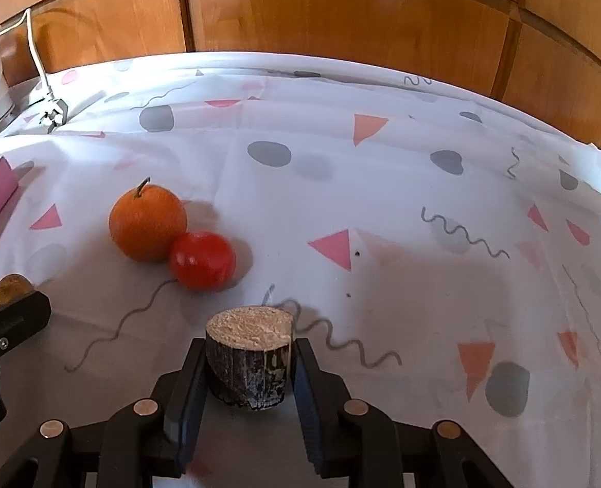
Operator: Could you estimate how far point (62, 380) is from the camera? Reply in plain English.
Robot: Looks like 9.8 centimetres.
Operator: Which is more close to camera, point (289, 208) or the red tomato at (202, 260)? Reply in plain English.
Robot: The closer one is the red tomato at (202, 260).
Operator: If I'm looking through this camera, how far away is point (148, 209)? Reply in plain English.
Robot: It's roughly 13.2 centimetres from the lens.
Operator: I need the actual distance from point (293, 152) to the dark sugarcane stub at (249, 362), not the on-screen one. Reply in plain English.
Robot: Estimated: 16.0 centimetres.
Operator: depth of the dark sugarcane stub at (249, 362)
Reply in plain English.
Robot: Roughly 9.6 centimetres from the viewpoint.
Operator: distance camera point (111, 230)
Reply in plain English.
Robot: Roughly 13.3 centimetres.
Operator: Estimate the true distance between the red tomato at (202, 260) and point (148, 209). Reply in plain English.
Robot: Roughly 3.6 centimetres.
Operator: what's the real distance point (111, 230) to point (381, 74)
Reply in plain English.
Robot: Best guess: 31.2 centimetres.
